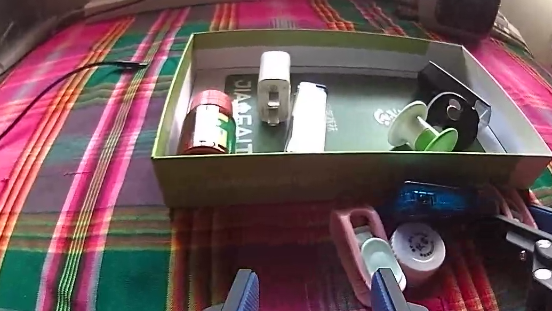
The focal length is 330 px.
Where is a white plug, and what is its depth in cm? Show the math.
Location: (273, 86)
Edges: (257, 88), (290, 88)
Size in pixels = 290 - 257 = 33 px
True size: about 2.0 cm
Depth = focal length * true size / size in pixels = 330 * 2.0 / 33 = 20.0 cm
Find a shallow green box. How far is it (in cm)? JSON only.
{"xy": [513, 156], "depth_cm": 16.8}
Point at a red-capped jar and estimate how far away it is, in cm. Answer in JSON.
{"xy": [207, 124], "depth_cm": 15.5}
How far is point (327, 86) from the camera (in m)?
0.246
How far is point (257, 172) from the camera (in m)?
0.149
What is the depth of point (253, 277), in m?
0.110
